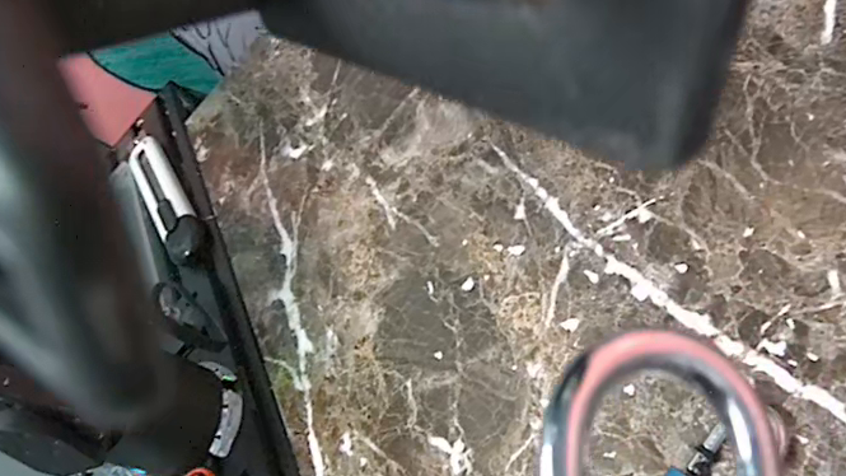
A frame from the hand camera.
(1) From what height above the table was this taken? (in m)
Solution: 0.304
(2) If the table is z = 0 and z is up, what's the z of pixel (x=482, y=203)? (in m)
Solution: 0.000
